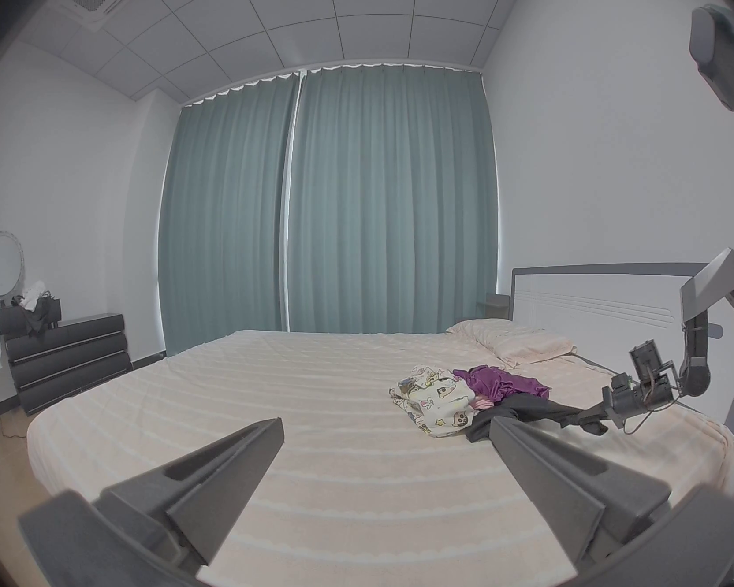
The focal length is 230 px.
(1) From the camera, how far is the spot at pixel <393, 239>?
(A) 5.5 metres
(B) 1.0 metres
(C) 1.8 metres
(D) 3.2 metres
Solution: (C) 1.8 metres
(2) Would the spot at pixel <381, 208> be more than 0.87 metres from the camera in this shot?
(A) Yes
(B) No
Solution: (A) Yes
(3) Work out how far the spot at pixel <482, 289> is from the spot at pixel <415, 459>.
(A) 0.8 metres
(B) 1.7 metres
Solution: (B) 1.7 metres
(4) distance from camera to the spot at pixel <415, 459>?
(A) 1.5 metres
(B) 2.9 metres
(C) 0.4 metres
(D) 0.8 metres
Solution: (C) 0.4 metres
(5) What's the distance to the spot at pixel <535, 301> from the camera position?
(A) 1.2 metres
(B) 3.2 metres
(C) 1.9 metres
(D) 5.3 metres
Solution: (A) 1.2 metres
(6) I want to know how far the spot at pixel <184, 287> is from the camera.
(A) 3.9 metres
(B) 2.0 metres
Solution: (B) 2.0 metres
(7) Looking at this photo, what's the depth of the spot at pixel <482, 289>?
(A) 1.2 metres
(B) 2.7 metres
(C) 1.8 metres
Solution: (C) 1.8 metres
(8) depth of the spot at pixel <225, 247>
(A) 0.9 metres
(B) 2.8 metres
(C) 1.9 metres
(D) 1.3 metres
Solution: (C) 1.9 metres
